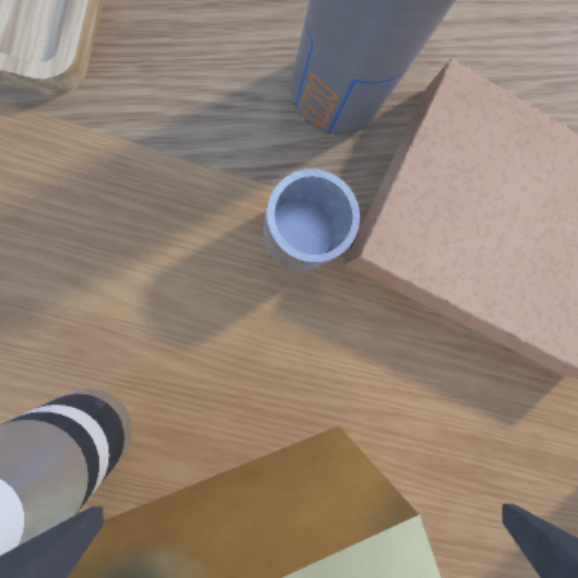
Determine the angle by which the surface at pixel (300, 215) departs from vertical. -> 90 degrees
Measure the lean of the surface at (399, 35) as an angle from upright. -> 0 degrees
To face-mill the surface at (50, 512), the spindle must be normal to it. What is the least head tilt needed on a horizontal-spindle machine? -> 22 degrees
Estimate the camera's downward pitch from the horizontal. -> 82 degrees
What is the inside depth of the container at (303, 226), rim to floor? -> 3.7 cm
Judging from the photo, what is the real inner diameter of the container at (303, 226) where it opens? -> 3.6 cm
